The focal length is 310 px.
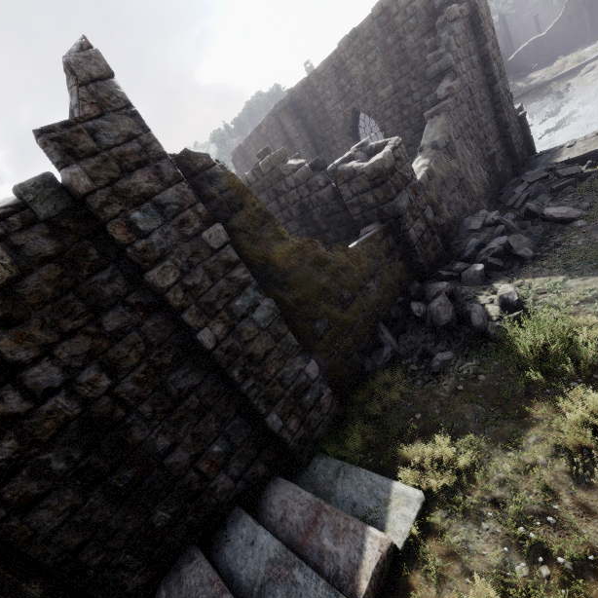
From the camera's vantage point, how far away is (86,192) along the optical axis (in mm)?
3709

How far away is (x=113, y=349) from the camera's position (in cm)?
407

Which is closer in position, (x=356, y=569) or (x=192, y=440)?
(x=356, y=569)

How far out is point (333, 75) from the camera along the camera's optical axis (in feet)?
53.5

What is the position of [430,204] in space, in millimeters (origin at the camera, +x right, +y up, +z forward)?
(3915, 2814, 9302)

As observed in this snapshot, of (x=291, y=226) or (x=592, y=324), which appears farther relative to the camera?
(x=291, y=226)

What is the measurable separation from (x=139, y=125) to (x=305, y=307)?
382 cm

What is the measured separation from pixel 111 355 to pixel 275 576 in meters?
3.38

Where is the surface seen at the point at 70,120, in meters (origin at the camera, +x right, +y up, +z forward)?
(-2.71, 2.12, 3.72)

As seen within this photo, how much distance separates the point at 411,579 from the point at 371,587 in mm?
471

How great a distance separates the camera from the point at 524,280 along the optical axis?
23.2 feet

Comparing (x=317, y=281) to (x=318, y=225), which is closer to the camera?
(x=317, y=281)

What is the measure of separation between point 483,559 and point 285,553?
2232mm

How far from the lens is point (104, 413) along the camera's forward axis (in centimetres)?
397

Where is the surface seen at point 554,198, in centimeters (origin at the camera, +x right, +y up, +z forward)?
(865, 341, 1064)

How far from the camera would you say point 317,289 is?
6.26 m

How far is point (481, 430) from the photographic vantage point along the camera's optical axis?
442cm

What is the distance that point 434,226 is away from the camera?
914cm

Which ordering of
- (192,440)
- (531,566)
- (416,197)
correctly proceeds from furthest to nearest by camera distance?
(416,197) → (192,440) → (531,566)

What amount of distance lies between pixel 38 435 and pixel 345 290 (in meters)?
5.45

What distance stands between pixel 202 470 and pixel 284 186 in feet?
26.5

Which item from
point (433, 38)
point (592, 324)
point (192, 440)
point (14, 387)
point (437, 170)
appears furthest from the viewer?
point (433, 38)

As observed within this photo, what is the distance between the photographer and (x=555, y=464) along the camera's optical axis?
374 cm
